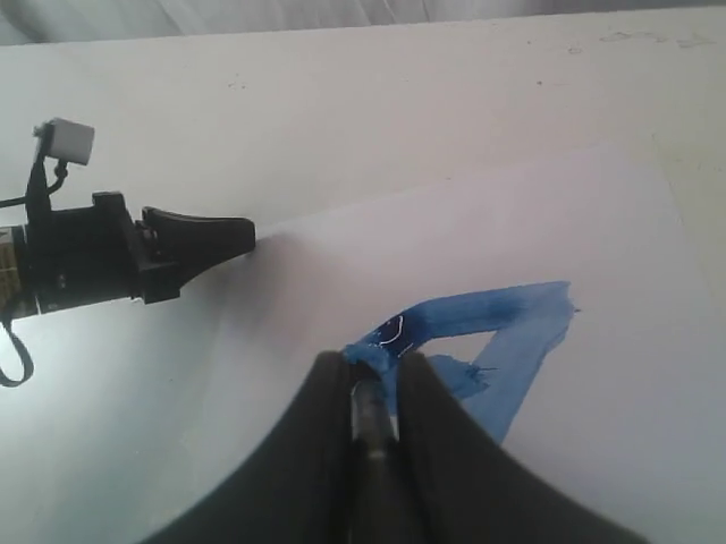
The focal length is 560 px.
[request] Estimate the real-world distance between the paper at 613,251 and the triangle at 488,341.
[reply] 8.3 centimeters
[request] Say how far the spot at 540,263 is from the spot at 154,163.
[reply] 39.3 centimeters
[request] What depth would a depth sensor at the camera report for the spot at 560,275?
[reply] 30.8 centimeters
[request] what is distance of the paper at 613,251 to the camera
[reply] 30.4 centimeters
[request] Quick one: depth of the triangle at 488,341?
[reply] 30.3 centimeters
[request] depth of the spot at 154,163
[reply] 54.9 centimeters
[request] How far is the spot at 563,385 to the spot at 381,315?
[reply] 11.1 centimeters
